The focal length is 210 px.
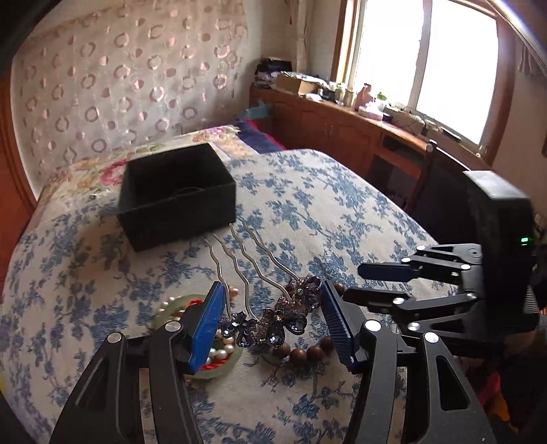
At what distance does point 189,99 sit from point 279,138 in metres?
0.957

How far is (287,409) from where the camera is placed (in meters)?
0.115

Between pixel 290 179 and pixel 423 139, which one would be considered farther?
pixel 423 139

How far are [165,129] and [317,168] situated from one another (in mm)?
1907

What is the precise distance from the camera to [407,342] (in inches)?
2.62

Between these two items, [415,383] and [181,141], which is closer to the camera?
[415,383]

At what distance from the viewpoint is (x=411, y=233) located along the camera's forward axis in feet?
0.902

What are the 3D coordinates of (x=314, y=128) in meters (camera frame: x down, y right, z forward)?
(-0.795, 0.313, 1.453)

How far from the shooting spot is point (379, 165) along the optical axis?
1.257 meters

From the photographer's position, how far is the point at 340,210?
0.953ft

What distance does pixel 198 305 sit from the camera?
0.303 feet

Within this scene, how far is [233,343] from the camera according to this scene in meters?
0.145

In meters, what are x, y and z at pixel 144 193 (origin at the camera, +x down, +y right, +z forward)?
(-0.056, -0.184, 0.257)

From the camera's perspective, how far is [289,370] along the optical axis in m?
0.139

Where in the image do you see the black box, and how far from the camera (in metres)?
(178,202), 0.187 metres

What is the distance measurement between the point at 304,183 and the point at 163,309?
0.887 ft

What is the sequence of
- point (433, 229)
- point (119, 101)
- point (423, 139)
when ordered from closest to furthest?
point (433, 229) → point (423, 139) → point (119, 101)

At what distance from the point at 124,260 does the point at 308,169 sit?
32.4cm

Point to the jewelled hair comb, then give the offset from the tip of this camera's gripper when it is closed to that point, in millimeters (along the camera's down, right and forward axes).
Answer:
[270, 318], offset (14, -1, -19)
